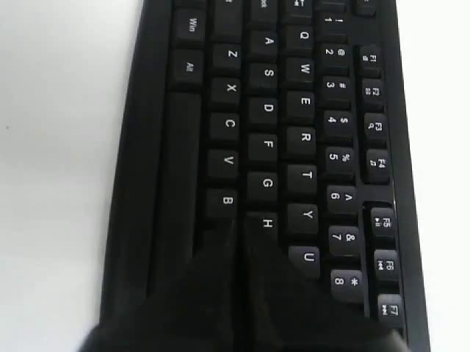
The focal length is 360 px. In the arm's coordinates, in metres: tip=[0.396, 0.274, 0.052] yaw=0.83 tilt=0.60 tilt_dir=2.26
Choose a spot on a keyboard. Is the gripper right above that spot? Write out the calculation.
Keyboard: at (265, 114)
Going straight down, the gripper lands at: (226, 258)
Gap right in the picture ≈ 0.018 m
Gap up in the picture ≈ 0.069 m
Picture right, in the arm's axes = (cos(yaw), sin(yaw)) = (cos(0.83), sin(0.83)) = (0.675, 0.738)
Picture up, in the arm's axes = (-sin(yaw), cos(yaw)) = (-0.738, 0.675)
Move = gap right · picture right + gap up · picture up = 0.018 · (0.675, 0.738) + 0.069 · (-0.738, 0.675) = (-0.039, 0.060) m
New position = tip + move = (0.396, 0.274) + (-0.039, 0.060) = (0.357, 0.334) m
Length of the move = √((-0.039)² + 0.060²) = 0.072 m
Lined up (within 0.02 m)? 0.072 ≥ 0.02, so no
